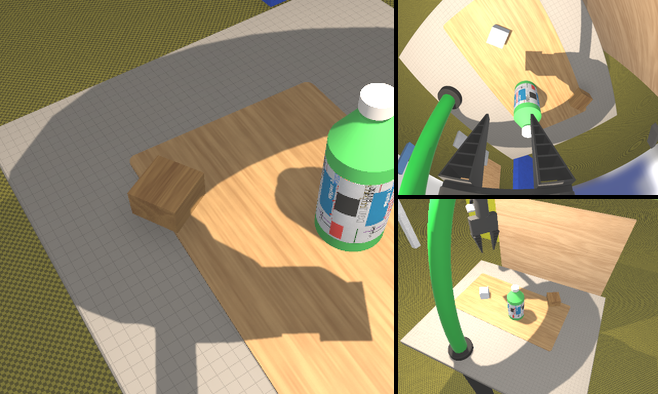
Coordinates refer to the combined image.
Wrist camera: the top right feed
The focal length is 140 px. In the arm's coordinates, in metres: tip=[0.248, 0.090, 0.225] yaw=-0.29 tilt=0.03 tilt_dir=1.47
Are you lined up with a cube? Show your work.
Cube: at (497, 36)
Where the gripper would land: (514, 44)
Error right in the picture ≈ -0.038 m
Error up in the picture ≈ 0.034 m
Picture right, in the arm's axes = (cos(yaw), sin(yaw)) = (cos(-0.29), sin(-0.29)) = (0.958, -0.286)
Picture up, in the arm's axes = (-sin(yaw), cos(yaw)) = (0.286, 0.958)
Move = error right * picture right + error up * picture up = -0.038 * (0.958, -0.286) + 0.034 * (0.286, 0.958) = (-0.027, 0.043) m
Target = tip + move = (0.248, 0.090) + (-0.027, 0.043) = (0.221, 0.133) m
Length of the move = sqrt((-0.027)^2 + 0.043^2) = 0.051 m
Lined up (within 0.02 m)? 0.051 >= 0.02, so no
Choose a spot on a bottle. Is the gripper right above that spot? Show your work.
Bottle: at (526, 106)
Where the gripper would land: (514, 44)
Error right in the picture ≈ 0.026 m
Error up in the picture ≈ -0.111 m
Picture right, in the arm's axes = (cos(yaw), sin(yaw)) = (cos(-0.29), sin(-0.29)) = (0.958, -0.286)
Picture up, in the arm's axes = (-sin(yaw), cos(yaw)) = (0.286, 0.958)
Move = error right * picture right + error up * picture up = 0.026 * (0.958, -0.286) + (-0.111) * (0.286, 0.958) = (-0.007, -0.114) m
Target = tip + move = (0.248, 0.090) + (-0.007, -0.114) = (0.241, -0.024) m
Length of the move = sqrt((-0.007)^2 + (-0.114)^2) = 0.114 m
Lined up (within 0.02 m)? 0.114 >= 0.02, so no
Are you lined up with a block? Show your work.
Block: at (580, 99)
Where the gripper would land: (514, 44)
Error right in the picture ≈ 0.207 m
Error up in the picture ≈ -0.164 m
Picture right, in the arm's axes = (cos(yaw), sin(yaw)) = (cos(-0.29), sin(-0.29)) = (0.958, -0.286)
Picture up, in the arm's axes = (-sin(yaw), cos(yaw)) = (0.286, 0.958)
Move = error right * picture right + error up * picture up = 0.207 * (0.958, -0.286) + (-0.164) * (0.286, 0.958) = (0.151, -0.216) m
Target = tip + move = (0.248, 0.090) + (0.151, -0.216) = (0.399, -0.126) m
Length of the move = sqrt(0.151^2 + (-0.216)^2) = 0.264 m
Lined up (within 0.02 m)? 0.264 >= 0.02, so no
